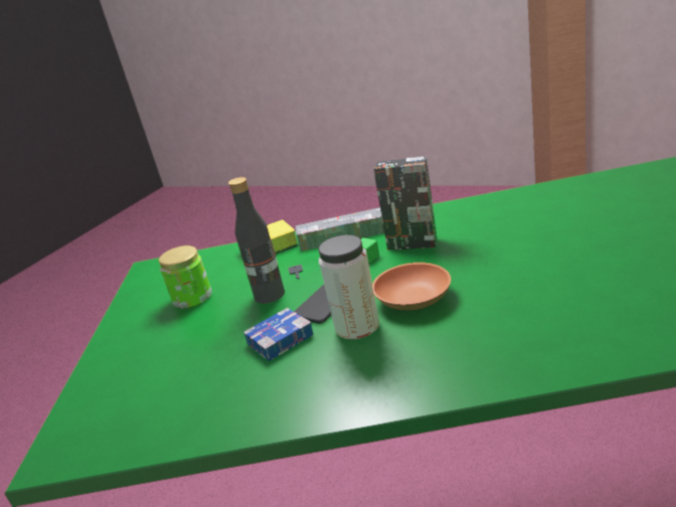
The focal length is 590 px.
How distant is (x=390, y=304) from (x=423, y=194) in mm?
258

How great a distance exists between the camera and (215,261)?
1.299 meters

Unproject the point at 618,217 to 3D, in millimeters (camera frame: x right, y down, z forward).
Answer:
(532, -68, 1128)

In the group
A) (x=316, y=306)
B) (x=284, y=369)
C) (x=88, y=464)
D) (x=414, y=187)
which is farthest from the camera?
(x=414, y=187)

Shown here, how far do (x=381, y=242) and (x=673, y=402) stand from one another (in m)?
1.320

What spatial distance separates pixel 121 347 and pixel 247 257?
27.6 cm

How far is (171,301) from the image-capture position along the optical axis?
46.13 inches

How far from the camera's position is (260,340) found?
0.942 m

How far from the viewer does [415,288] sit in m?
1.034

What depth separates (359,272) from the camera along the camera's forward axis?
88.7 centimetres

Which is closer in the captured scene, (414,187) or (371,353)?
(371,353)

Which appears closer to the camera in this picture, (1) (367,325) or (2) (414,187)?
(1) (367,325)

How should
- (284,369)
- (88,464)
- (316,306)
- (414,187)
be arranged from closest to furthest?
(88,464) → (284,369) → (316,306) → (414,187)

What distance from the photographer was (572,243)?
1.074 m

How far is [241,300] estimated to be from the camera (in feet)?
3.679

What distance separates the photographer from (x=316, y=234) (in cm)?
124.7

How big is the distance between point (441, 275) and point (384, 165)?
240mm

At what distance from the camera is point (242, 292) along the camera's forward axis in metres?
1.149

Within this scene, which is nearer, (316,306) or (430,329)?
(430,329)

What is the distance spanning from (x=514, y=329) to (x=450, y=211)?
0.457 meters

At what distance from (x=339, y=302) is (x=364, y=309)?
4.1cm

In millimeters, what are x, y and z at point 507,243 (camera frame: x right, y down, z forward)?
(319, -18, 1119)

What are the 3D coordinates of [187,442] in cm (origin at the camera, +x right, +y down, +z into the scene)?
(-20.3, 25.5, 80.3)
